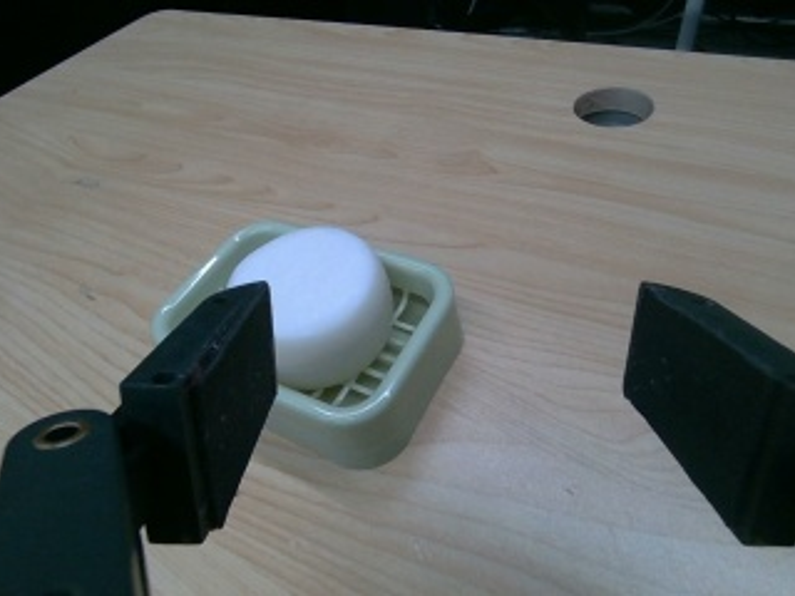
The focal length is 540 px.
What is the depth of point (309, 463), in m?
0.215
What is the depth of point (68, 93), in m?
0.503
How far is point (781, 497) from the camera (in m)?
0.070
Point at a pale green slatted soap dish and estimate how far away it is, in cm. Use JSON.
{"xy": [354, 418], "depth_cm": 18.9}
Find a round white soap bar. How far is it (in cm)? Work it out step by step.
Position in the image: (321, 269)
Endpoints: (284, 236), (357, 372)
Span in the image = sqrt((357 - 284)^2 + (372 - 236)^2) = 154 px
Real span ≈ 6.5 cm
Distance from the camera = focal length * real span / span in the image = 540 * 6.5 / 154 = 22.8 cm
